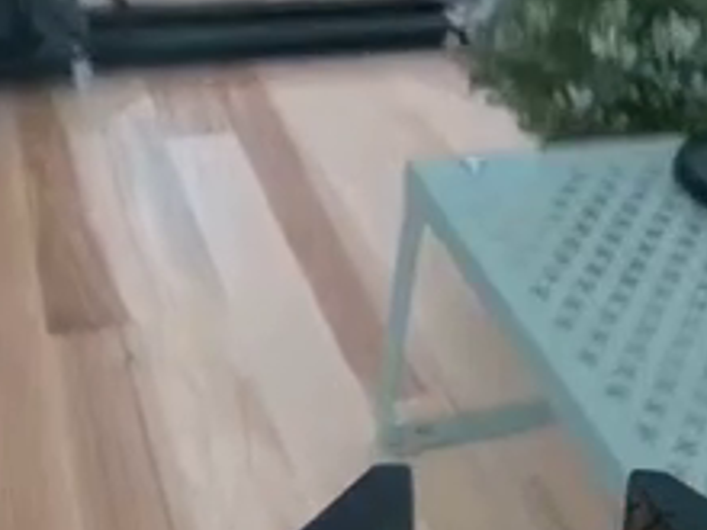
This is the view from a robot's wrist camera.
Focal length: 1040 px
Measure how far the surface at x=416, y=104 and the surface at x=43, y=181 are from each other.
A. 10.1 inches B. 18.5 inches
A
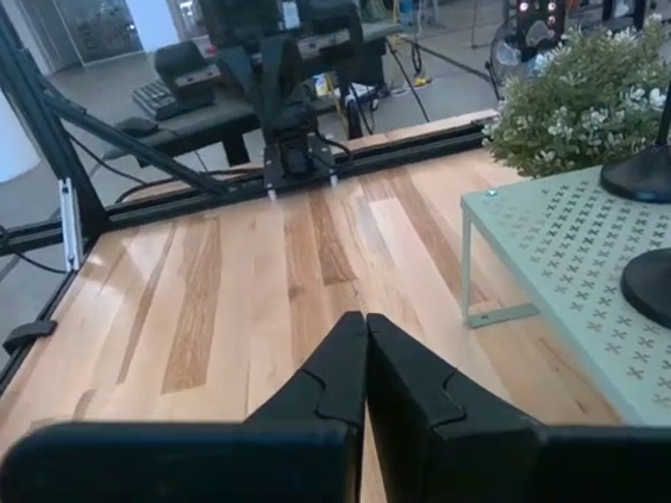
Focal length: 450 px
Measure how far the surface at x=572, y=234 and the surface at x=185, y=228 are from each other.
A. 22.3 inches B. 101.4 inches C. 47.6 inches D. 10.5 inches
A
